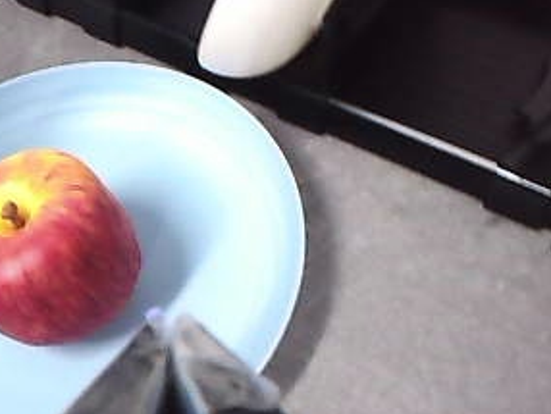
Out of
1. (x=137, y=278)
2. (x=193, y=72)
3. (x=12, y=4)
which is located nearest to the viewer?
(x=137, y=278)

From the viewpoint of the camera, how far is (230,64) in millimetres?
327

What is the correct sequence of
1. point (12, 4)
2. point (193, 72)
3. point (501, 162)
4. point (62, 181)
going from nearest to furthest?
point (62, 181) < point (501, 162) < point (193, 72) < point (12, 4)

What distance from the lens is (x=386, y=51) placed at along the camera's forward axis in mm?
418

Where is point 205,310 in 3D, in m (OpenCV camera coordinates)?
(-0.028, 0.042, 0.352)

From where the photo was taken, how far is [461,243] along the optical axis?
36.8 cm

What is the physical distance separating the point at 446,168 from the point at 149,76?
13.9 cm

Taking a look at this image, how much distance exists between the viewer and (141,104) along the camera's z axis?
403 mm

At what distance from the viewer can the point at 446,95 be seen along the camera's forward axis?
40.4 cm

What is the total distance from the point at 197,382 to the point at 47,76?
0.323 meters

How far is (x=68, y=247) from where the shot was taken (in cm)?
29.7

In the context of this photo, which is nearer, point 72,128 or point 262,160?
point 262,160

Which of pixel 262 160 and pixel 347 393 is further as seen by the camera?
pixel 262 160

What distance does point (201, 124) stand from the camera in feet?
1.288

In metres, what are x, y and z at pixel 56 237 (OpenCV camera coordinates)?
(-0.076, 0.011, 0.296)

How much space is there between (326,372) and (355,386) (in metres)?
0.012

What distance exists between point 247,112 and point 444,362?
13.1 cm

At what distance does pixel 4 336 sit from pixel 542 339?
21.0cm

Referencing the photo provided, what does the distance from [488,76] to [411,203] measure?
0.247 ft

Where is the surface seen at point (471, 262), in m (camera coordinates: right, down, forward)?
(0.078, 0.022, 0.362)

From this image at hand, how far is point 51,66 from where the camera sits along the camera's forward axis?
44.1cm

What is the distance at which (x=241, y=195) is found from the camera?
1.230 ft

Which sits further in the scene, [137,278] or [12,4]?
[12,4]
